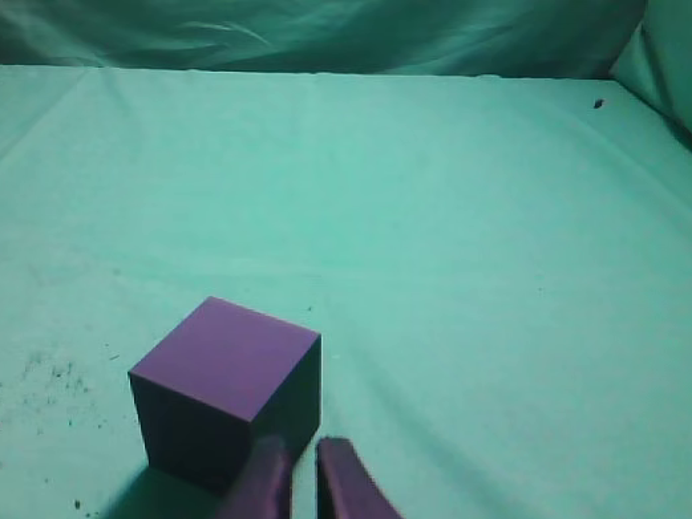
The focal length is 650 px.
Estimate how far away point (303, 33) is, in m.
0.663
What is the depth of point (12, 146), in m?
0.538
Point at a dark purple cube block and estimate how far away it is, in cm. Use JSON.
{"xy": [223, 390], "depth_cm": 24.0}
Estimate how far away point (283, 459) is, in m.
0.104
